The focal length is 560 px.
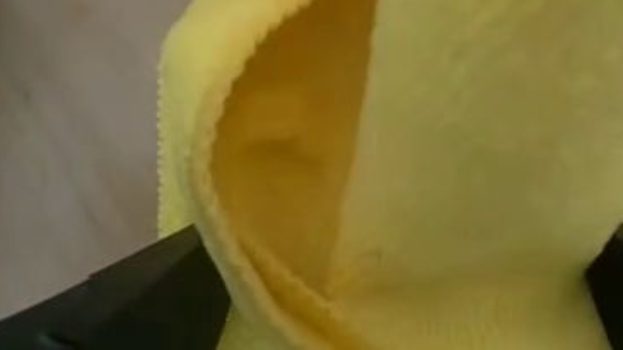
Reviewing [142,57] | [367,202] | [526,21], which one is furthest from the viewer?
[142,57]

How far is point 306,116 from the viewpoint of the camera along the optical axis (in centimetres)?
9.8

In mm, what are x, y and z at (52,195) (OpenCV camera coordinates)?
(-48, 4, 108)

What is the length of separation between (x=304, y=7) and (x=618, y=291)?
7.0cm

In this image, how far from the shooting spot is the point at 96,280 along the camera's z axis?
78mm

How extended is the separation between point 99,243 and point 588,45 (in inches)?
3.56

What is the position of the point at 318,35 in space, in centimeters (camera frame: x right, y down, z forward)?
(0.1, -2.3, 9.1)

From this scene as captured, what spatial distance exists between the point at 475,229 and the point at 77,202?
73mm

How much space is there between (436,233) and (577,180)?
0.88 inches

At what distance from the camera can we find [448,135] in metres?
0.074

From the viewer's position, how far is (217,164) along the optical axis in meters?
0.086

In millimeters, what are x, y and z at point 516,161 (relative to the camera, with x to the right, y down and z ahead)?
(29, -2, 76)

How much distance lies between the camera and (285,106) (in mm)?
96

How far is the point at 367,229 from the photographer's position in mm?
87

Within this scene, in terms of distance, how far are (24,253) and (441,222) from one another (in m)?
0.078

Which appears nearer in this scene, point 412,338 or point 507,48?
point 507,48

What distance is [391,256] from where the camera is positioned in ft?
0.291

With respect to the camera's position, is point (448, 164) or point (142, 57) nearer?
point (448, 164)

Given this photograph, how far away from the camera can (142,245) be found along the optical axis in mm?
109

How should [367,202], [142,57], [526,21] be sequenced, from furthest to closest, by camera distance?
[142,57] > [367,202] > [526,21]

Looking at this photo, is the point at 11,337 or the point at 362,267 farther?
the point at 362,267

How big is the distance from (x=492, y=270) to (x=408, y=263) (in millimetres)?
14

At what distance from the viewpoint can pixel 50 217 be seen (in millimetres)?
109
